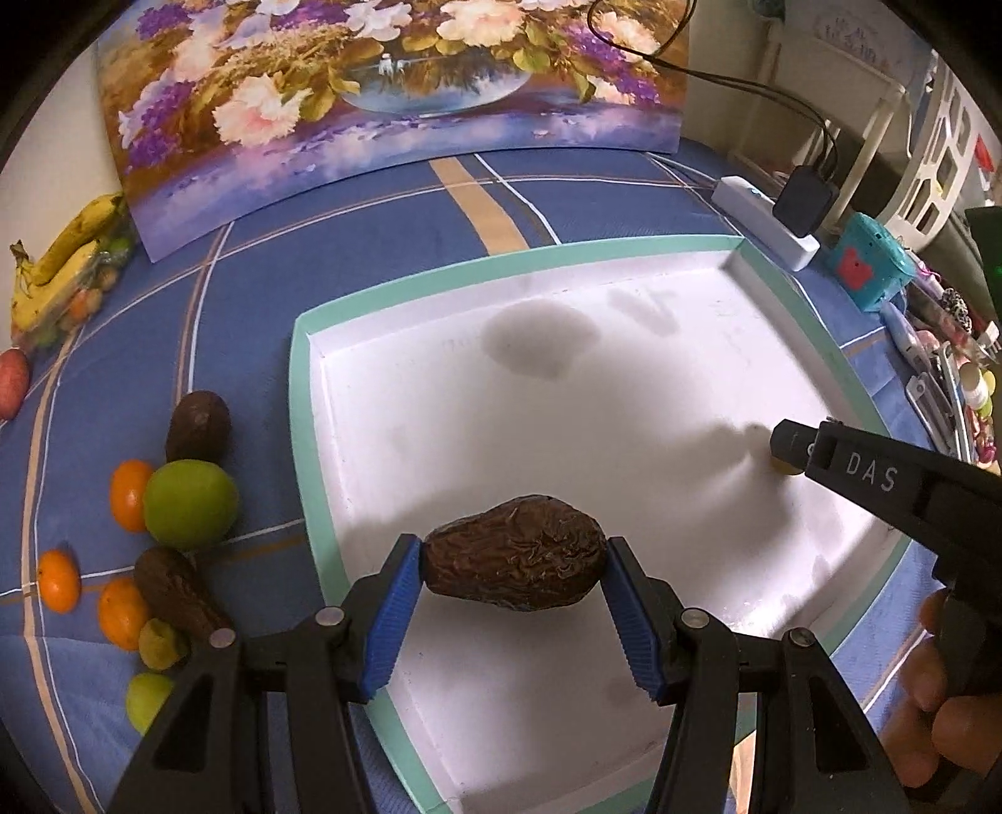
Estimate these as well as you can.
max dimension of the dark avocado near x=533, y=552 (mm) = 53
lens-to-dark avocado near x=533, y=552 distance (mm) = 101
